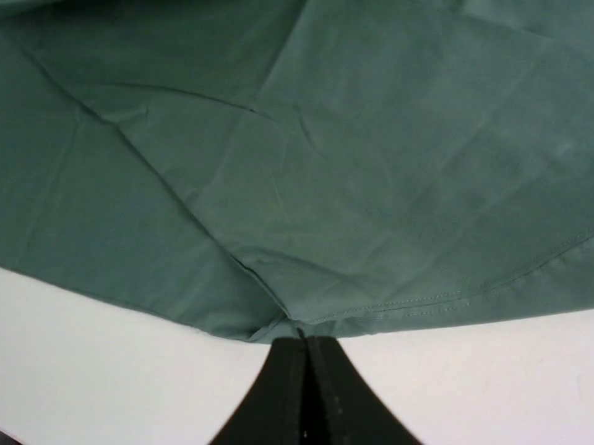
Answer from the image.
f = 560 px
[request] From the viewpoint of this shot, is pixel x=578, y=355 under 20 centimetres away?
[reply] Nope.
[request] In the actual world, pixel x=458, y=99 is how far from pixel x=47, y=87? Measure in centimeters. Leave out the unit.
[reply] 33.1
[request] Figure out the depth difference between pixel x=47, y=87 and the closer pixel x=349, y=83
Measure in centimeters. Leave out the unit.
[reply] 11.1
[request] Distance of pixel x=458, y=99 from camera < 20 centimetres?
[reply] Nope.
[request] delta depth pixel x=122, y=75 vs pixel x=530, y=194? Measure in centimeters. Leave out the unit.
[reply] 14.0
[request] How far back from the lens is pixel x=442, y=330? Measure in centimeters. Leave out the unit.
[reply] 29.2
